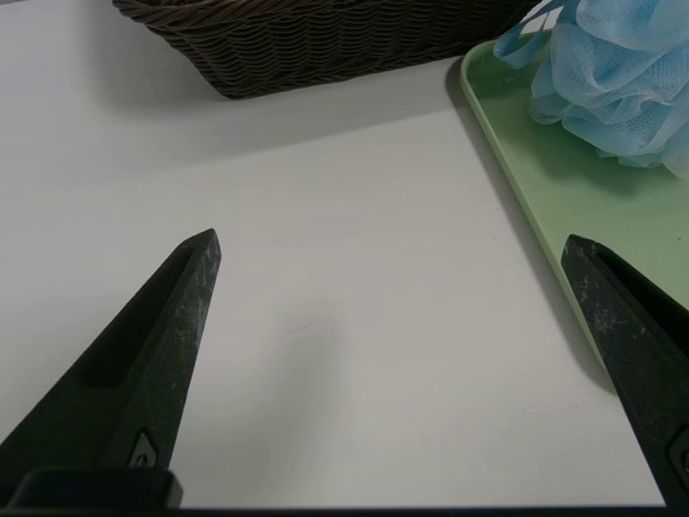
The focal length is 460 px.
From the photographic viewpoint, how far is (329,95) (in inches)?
13.31

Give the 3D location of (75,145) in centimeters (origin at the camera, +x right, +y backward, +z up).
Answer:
(-18.8, -32.5, 7.9)

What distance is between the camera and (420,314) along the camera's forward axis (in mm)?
263

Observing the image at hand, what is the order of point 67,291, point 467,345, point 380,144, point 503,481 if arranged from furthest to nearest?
point 380,144 → point 67,291 → point 467,345 → point 503,481

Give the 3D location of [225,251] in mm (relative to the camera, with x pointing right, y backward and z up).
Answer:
(-72, -284, 4)

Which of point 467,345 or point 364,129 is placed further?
point 364,129

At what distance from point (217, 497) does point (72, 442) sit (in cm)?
18.5

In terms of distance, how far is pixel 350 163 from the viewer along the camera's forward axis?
1.019ft

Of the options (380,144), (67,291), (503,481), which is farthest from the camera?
(380,144)

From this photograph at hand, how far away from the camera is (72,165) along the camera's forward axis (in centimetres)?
31.7

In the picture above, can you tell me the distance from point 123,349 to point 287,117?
0.274 metres

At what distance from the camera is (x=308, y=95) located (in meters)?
0.339

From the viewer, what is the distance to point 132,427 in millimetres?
73

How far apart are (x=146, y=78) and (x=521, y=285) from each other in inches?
12.07

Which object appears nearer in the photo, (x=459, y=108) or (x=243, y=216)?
(x=243, y=216)

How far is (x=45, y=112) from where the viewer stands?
0.340 m

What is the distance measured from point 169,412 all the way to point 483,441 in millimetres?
188

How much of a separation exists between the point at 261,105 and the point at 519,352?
0.240 m

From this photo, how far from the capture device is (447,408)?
23.9cm

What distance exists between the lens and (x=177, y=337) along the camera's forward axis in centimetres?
9.4

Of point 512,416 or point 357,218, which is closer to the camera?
point 512,416

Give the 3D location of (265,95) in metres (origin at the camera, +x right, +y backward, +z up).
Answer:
(-0.058, -0.340, 0.119)

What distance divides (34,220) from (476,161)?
0.290 m
